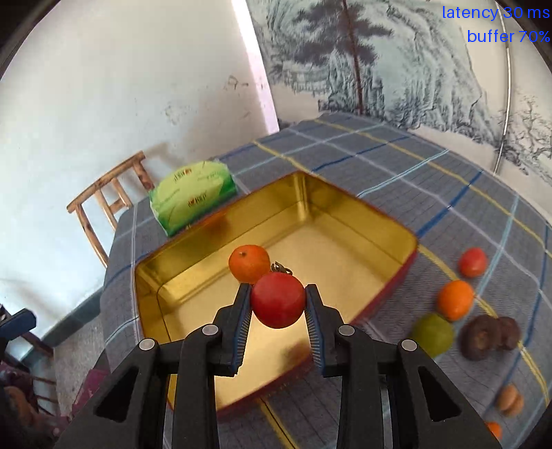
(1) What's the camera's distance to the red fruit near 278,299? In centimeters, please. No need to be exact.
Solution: 10
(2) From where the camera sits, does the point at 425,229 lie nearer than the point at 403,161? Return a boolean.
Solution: True
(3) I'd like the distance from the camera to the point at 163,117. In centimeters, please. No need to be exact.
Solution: 74
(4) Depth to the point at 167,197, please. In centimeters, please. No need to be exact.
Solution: 28
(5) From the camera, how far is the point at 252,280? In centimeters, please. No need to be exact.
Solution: 20
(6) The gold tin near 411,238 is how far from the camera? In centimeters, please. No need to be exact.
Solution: 16
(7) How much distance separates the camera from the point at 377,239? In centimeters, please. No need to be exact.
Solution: 21
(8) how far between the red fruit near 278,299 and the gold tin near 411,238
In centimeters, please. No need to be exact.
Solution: 13
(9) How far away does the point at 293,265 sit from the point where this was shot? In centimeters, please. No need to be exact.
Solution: 22
